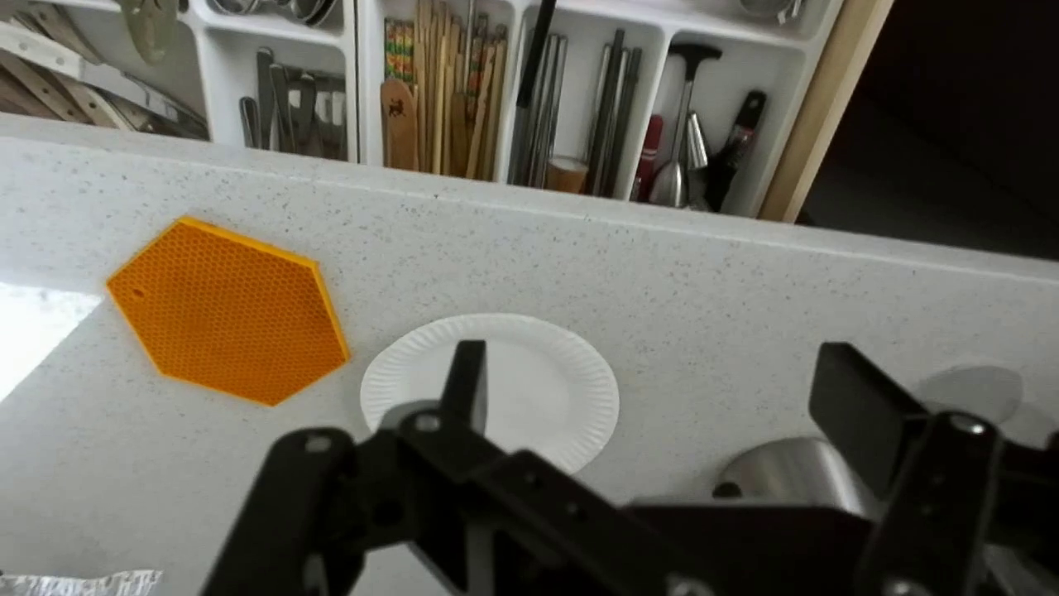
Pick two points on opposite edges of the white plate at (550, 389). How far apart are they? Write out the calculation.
Actual size ≈ 21.9 cm
Edges: (376, 356), (619, 410)
Size in pixels = √((619 − 376)² + (410 − 356)²) = 249 px
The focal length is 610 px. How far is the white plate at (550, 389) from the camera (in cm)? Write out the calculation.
Depth = focal length × actual size ÷ size in pixels = 610 × 21.9 ÷ 249 = 53.7 cm
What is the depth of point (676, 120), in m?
0.562
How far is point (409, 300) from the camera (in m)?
0.488
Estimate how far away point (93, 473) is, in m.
0.622
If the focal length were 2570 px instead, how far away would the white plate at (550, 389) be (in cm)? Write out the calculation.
Depth = focal length × actual size ÷ size in pixels = 2570 × 21.9 ÷ 249 = 226.0 cm
